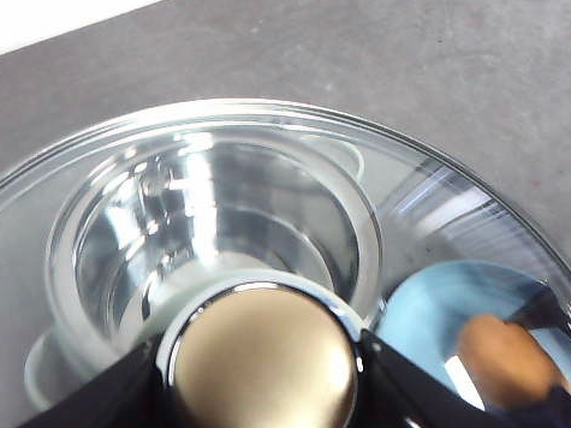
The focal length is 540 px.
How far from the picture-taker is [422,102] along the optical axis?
0.69m

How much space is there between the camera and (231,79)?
0.70 meters

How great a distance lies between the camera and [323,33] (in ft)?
2.54

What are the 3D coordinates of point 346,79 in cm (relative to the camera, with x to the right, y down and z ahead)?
(7.8, -17.2, 71.4)

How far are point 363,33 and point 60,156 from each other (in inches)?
26.23

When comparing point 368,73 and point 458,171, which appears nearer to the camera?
point 458,171

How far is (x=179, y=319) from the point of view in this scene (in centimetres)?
11.1

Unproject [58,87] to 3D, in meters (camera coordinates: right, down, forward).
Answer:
(-0.283, -0.158, 0.679)

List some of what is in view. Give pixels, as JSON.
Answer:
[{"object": "potato", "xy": [511, 360]}]

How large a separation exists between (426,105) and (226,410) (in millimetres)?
641

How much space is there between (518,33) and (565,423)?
2.342ft

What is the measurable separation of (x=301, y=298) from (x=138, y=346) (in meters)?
0.04

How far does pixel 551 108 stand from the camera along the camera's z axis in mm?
695

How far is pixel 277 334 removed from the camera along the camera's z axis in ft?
0.35

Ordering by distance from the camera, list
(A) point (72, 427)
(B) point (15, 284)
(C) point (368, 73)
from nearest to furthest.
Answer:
(A) point (72, 427)
(B) point (15, 284)
(C) point (368, 73)

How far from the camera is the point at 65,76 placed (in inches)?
27.22

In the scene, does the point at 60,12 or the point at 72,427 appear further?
the point at 60,12

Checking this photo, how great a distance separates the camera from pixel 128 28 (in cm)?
76.2
